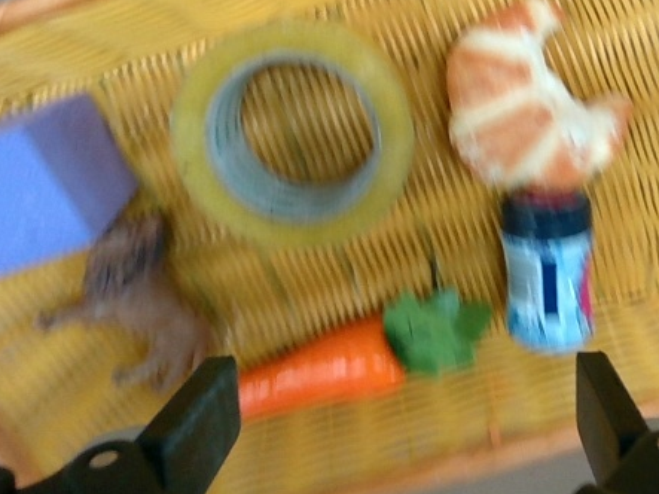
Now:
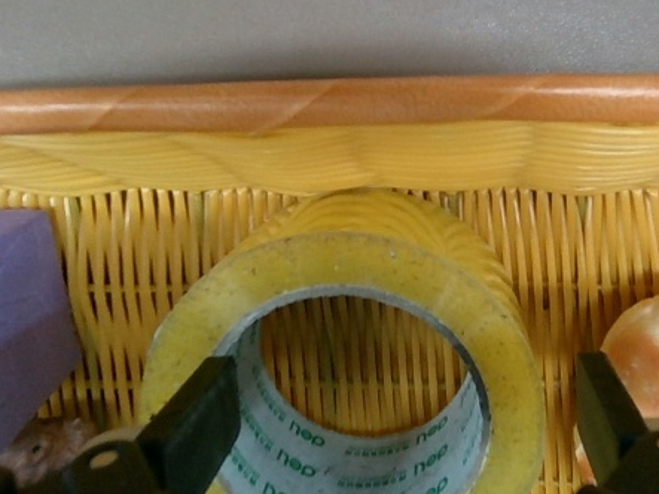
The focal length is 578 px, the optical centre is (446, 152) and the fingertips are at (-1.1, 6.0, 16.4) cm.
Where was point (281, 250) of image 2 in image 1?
[224, 45]
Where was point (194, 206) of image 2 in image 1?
[176, 62]
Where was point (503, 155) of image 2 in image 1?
out of view
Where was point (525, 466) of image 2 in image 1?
[404, 139]
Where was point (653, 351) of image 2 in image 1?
[467, 55]
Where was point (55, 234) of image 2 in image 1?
[97, 107]
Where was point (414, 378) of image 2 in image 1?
[348, 134]
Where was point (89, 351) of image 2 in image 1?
[143, 181]
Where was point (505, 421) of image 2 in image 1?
[386, 116]
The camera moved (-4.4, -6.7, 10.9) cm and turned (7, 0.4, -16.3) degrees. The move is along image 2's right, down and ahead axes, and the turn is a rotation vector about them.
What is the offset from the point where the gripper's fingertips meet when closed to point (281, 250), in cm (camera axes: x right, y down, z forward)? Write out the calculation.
Same point in image 1: (224, 45)
Lens distortion: small
Corrected for the turn = (224, 45) rotated by (-7, -0.4, 16.3) degrees = (253, 59)
Shift in y = 59 - 250 = -191 px
Pixels from centre = 59 - 152 = -93 px
Depth = (focal length · move down - pixels from centre · move ahead) / shift = (578 · (-6.7) - (-93) · 10.9) / (-191) = (-3872.6 - (-1013.7)) / (-191) = -2858.9 / (-191) = 15.0 cm
Right of the camera = (x - centre x) · depth / focal length = (281 - 446) · 15.0 / 578 = -4.3 cm
Down from the camera = (y - centre y) · depth / focal length = (250 - 152) · 15.0 / 578 = 2.5 cm
From the fingertips = (right, down, depth) - fingertips = (-4.3, 2.5, 15.0) - (-1.1, 6.0, 16.4) = (-3.2, -3.5, -1.4) cm
Is that point where the fingertips would close? no
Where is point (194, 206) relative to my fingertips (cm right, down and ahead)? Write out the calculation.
Same point in image 1: (176, 62)
Lens distortion: small
Corrected for the turn = (176, 62) rotated by (-7, -0.4, 16.3) degrees = (202, 61)
Shift in y = 61 - 206 = -145 px
Pixels from centre = 61 - 152 = -91 px
Depth = (focal length · move down - pixels from centre · move ahead) / shift = (578 · (-6.7) - (-91) · 10.9) / (-145) = (-3872.6 - (-991.9)) / (-145) = -2880.7 / (-145) = 19.9 cm
Right of the camera = (x - centre x) · depth / focal length = (194 - 446) · 19.9 / 578 = -8.7 cm
Down from the camera = (y - centre y) · depth / focal length = (206 - 152) · 19.9 / 578 = 1.9 cm
From the fingertips = (right, down, depth) - fingertips = (-8.7, 1.9, 19.9) - (-1.1, 6.0, 16.4) = (-7.6, -4.1, 3.5) cm
Is that point where the fingertips would close? no
